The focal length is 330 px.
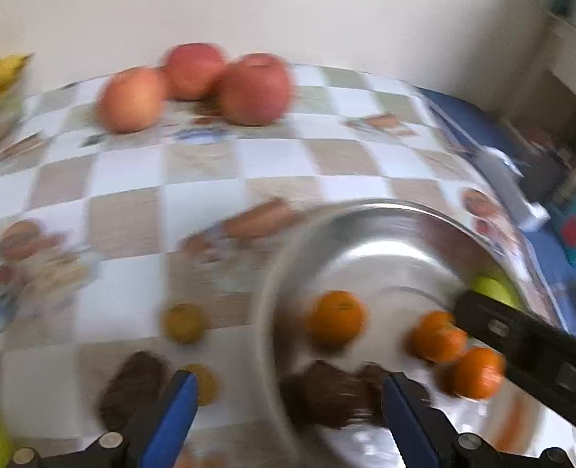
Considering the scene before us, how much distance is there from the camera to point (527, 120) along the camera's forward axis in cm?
52.8

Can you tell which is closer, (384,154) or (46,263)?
(46,263)

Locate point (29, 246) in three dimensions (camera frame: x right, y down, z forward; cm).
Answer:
(-20.7, 0.0, 20.2)

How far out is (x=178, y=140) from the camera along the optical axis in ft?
0.957

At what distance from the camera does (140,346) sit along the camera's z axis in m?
0.180

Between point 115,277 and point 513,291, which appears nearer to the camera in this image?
point 115,277

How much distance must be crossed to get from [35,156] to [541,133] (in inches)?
31.17

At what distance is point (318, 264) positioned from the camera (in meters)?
0.226

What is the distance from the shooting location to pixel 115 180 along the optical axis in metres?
0.249

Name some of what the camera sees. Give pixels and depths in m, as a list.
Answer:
- brown fruit (132, 387): 0.139 m
- steel bowl (366, 206): 0.237 m

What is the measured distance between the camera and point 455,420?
181 mm

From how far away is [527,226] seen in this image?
323mm

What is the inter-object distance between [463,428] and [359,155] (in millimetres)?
260

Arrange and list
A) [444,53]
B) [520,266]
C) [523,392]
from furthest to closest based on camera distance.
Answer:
[444,53], [520,266], [523,392]

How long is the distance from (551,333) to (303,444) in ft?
0.432

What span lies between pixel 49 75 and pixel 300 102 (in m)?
0.355

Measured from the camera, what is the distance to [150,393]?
14.5 centimetres

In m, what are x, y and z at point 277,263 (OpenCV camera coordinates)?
(-0.006, 0.017, 0.195)
